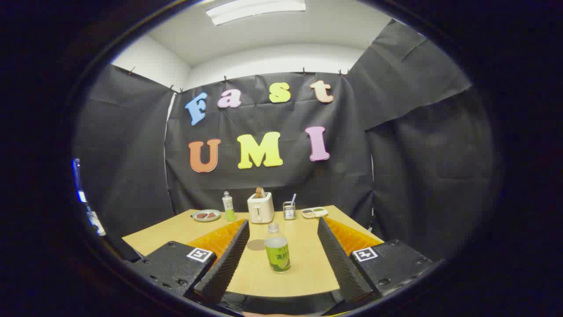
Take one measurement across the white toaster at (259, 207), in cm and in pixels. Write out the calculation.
Real span ~ 13.5 cm
Opposite edges: (248, 209), (273, 206)
Span in the image = sqrt((273 - 248)**2 + (209 - 206)**2) = 25 px
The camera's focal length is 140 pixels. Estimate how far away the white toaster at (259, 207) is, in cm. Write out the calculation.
Depth = focal length * real span / span in the image = 140 * 13.5 / 25 = 75.6 cm
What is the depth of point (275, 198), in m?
1.00
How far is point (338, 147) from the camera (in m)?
1.05
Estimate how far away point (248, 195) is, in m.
1.00
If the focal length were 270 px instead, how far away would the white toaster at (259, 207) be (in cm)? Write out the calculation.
Depth = focal length * real span / span in the image = 270 * 13.5 / 25 = 145.8 cm
